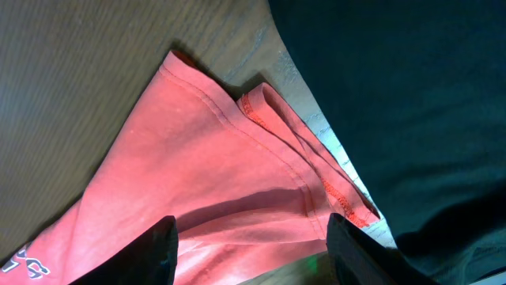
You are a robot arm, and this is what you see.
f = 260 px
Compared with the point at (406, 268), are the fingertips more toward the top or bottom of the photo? Top.
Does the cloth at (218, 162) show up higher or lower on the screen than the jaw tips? Higher.
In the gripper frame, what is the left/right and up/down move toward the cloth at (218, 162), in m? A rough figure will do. Left 0.03m and down 0.04m.
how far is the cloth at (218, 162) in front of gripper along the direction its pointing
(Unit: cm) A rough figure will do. About 12cm.
